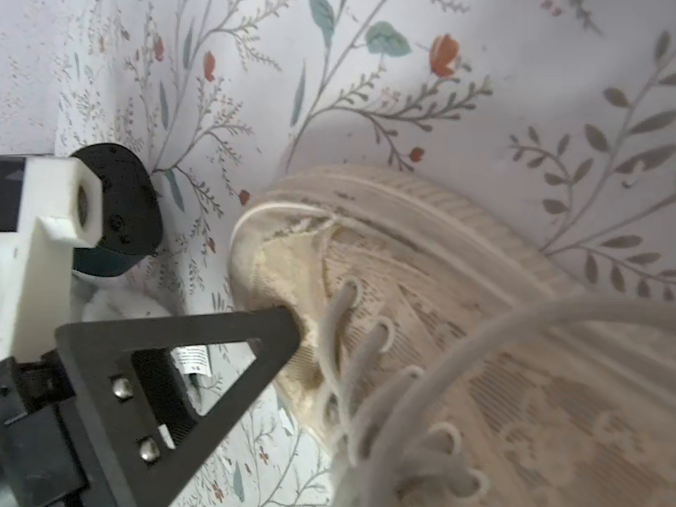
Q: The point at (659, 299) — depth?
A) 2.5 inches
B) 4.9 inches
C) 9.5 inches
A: B)
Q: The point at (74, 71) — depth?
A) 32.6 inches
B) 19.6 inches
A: B)
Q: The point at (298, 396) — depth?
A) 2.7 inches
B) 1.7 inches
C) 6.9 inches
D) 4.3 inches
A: C)
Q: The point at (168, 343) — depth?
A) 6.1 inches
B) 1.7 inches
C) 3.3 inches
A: A)
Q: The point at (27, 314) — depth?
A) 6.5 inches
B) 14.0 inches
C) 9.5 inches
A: A)
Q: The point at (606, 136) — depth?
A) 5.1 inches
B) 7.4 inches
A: A)
